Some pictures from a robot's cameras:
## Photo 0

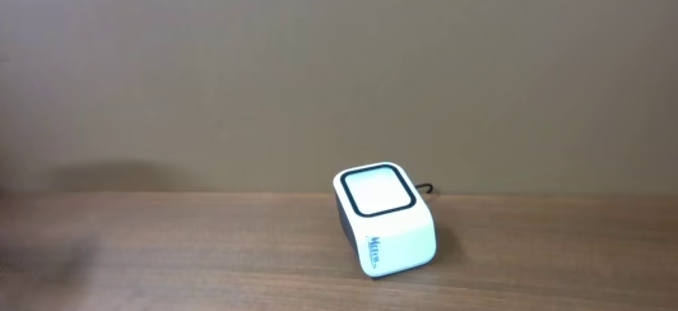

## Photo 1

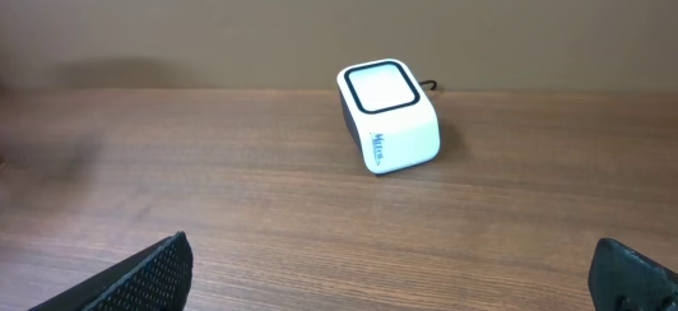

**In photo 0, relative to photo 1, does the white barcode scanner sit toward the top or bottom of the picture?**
Bottom.

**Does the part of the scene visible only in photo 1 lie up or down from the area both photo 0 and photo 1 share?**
Down.

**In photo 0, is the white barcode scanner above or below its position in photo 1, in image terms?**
Below.

